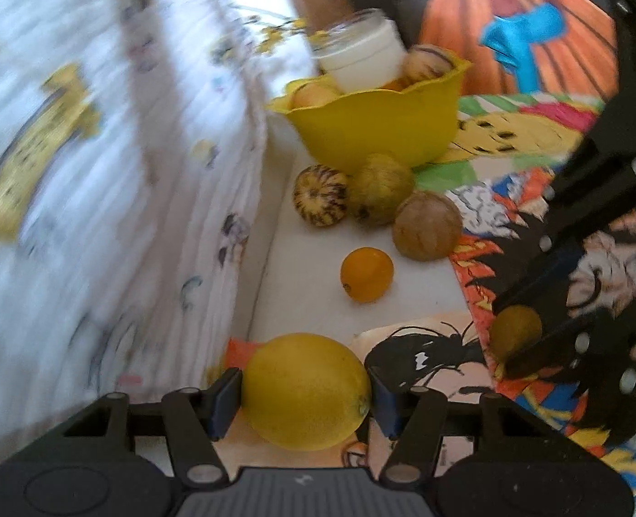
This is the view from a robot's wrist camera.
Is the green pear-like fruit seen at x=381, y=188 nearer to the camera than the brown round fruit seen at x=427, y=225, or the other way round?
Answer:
the brown round fruit
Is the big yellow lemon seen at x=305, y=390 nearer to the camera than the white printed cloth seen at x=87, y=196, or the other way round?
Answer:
the white printed cloth
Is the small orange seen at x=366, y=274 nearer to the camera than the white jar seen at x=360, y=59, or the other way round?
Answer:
the small orange
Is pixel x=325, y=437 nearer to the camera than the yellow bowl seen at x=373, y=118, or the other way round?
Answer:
pixel x=325, y=437
